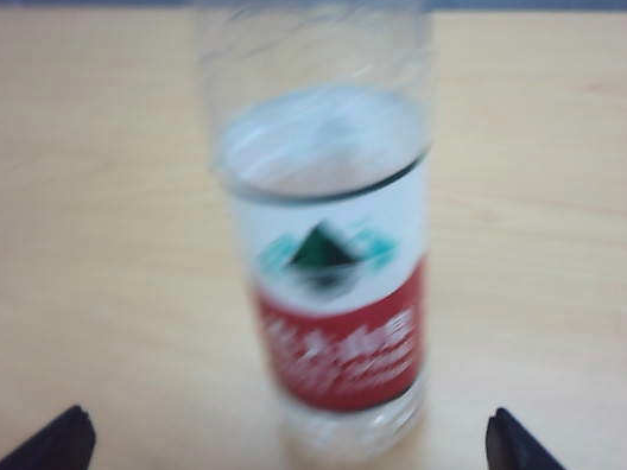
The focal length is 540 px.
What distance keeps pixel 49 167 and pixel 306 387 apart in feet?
1.113

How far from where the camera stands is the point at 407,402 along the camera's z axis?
0.661 ft

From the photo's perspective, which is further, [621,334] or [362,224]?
[621,334]

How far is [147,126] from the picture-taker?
1.547 ft

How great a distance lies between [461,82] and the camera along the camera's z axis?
0.467 meters

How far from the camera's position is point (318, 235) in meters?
0.141

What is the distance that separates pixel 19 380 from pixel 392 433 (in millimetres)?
183

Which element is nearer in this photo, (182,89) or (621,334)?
(621,334)

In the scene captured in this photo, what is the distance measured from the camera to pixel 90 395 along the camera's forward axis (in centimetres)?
25.9

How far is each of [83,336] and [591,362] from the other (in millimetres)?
247

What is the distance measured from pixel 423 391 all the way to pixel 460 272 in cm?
9.1

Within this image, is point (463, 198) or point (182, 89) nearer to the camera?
point (463, 198)

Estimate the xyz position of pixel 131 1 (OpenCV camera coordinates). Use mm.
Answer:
(-707, -908, 2124)

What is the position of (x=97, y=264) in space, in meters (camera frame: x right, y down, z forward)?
(-0.129, 0.017, 0.334)

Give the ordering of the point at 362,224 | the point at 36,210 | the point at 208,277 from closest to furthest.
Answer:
the point at 362,224 < the point at 208,277 < the point at 36,210

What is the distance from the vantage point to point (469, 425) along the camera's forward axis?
0.723 feet

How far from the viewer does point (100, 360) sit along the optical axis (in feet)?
0.903

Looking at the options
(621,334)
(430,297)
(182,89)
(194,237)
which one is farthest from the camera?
(182,89)

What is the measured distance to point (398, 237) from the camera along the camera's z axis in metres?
0.150

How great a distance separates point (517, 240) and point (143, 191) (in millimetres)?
255

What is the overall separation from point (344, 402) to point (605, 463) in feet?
0.342

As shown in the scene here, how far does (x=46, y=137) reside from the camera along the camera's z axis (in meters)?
0.477

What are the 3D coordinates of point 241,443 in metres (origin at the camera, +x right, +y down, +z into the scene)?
(-0.029, 0.086, 0.229)
